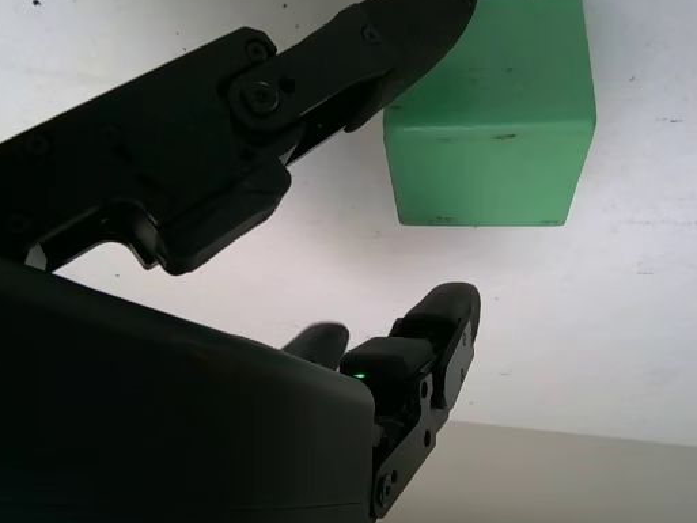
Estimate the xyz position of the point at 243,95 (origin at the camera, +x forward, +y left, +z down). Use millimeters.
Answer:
(85, 17, -27)

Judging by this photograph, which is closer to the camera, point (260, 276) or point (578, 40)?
point (578, 40)

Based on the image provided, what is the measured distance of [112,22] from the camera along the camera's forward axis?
17.2 centimetres

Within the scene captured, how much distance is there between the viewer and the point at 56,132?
0.07 m

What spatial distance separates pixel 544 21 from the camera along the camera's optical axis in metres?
0.14

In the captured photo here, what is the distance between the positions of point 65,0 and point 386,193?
144 mm

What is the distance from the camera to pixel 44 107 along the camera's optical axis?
215mm

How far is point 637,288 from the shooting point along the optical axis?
29.4 cm

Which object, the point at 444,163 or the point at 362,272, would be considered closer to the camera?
the point at 444,163

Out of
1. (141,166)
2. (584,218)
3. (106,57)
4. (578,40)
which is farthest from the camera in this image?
(584,218)

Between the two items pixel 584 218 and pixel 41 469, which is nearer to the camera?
pixel 41 469

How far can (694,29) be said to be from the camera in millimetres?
151

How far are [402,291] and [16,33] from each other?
0.24 m

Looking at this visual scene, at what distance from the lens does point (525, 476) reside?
2.112 ft

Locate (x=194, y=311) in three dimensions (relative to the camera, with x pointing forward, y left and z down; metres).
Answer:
(0.412, 0.120, 0.039)

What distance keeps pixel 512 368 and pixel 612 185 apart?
10.30 inches

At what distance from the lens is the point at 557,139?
0.413 ft

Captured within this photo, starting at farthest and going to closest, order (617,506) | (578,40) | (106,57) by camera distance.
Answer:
(617,506), (106,57), (578,40)

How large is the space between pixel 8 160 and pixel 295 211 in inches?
7.83

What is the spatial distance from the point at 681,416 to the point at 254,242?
44.7cm

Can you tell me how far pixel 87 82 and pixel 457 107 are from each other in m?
0.15

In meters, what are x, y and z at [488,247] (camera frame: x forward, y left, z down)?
(0.276, -0.071, -0.007)

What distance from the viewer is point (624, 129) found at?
0.19 metres
